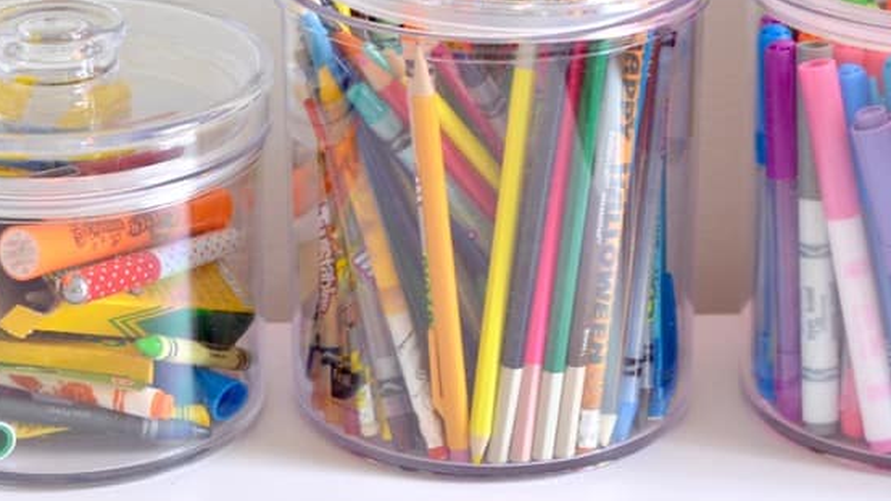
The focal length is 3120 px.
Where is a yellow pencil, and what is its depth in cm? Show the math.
Position in the image: (439, 260)
Endpoints: (416, 41), (458, 459)
Span in pixels = √((458 - 416)² + (459 - 41)²) = 420 px
Physical span ≈ 16.7 cm
Depth = focal length × physical span / span in pixels = 3120 × 16.7 / 420 = 124.1 cm
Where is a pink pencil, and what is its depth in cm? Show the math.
Position in the image: (545, 268)
Endpoints: (519, 461), (580, 49)
Span in pixels = √((580 - 519)² + (461 - 49)²) = 416 px
Physical span ≈ 16.5 cm
Depth = focal length × physical span / span in pixels = 3120 × 16.5 / 416 = 123.8 cm
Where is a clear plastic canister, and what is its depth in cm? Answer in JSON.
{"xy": [492, 145], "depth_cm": 123.4}
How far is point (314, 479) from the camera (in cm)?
127.3
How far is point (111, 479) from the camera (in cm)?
127.0
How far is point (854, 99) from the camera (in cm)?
122.3
